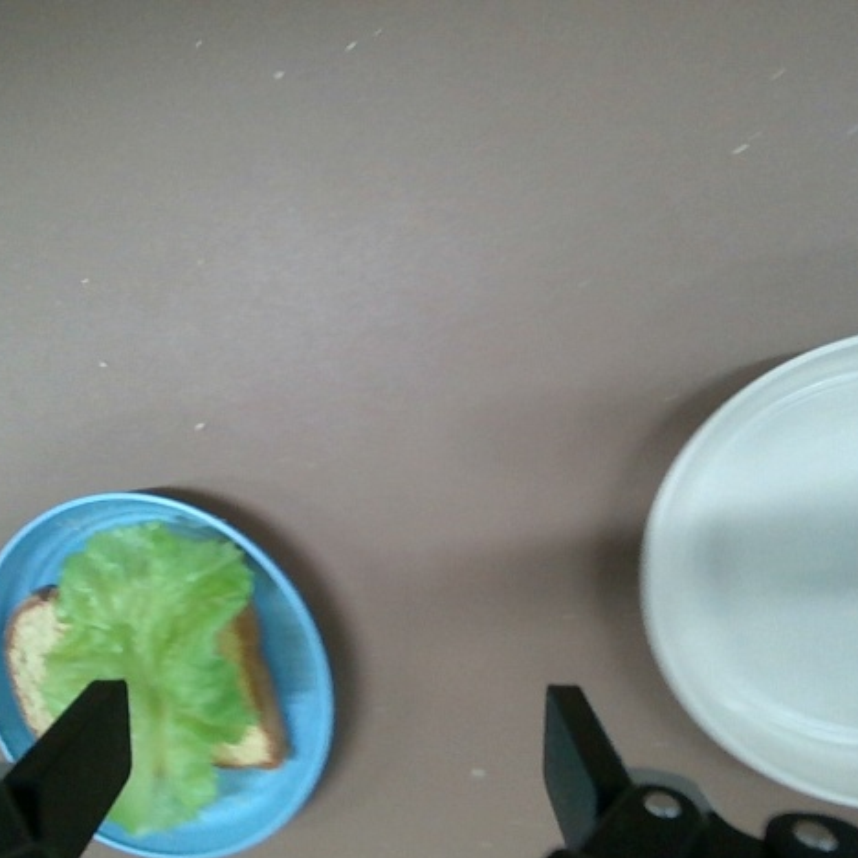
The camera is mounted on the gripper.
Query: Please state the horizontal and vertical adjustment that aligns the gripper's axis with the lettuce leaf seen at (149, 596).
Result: Move 10.2 cm left and 3.3 cm down.
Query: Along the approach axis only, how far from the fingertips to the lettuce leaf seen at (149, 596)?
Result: Roughly 16.9 cm ahead of the tips.
